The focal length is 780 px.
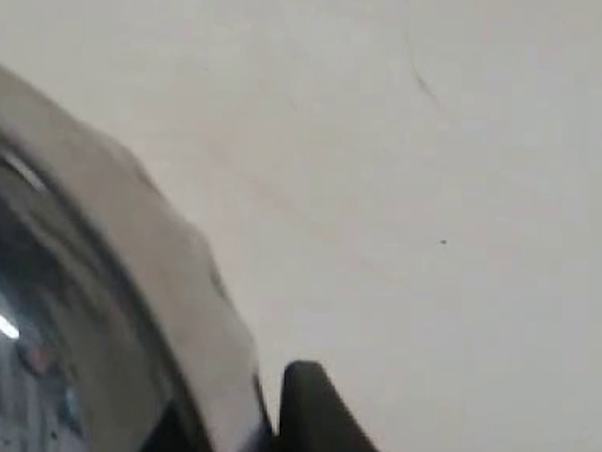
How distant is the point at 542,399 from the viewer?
18.5cm

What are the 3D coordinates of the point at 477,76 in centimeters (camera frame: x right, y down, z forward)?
(4.0, -3.4, 17.8)

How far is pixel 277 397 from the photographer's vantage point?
102 mm

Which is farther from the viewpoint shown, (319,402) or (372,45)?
(372,45)

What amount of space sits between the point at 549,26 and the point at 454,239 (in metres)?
0.052

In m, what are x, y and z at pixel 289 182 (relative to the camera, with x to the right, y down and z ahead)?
(-0.003, -0.010, 0.183)

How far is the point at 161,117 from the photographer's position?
183 millimetres

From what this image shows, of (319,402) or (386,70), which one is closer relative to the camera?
(319,402)

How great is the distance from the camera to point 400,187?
182mm

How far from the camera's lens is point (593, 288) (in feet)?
0.596

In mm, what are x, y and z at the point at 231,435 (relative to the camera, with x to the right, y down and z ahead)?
(-8, 25, 93)

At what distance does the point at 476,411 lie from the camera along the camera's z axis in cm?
18.6

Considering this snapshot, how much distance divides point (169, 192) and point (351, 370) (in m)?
0.061

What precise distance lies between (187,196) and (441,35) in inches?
2.73

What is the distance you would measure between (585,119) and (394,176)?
43mm

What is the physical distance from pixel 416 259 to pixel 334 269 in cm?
1.9

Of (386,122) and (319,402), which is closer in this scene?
(319,402)

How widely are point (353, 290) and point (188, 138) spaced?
5.3 cm

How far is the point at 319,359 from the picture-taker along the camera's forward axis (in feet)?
0.613

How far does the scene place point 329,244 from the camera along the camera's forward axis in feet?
0.603

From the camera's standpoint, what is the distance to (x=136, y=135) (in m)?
0.184
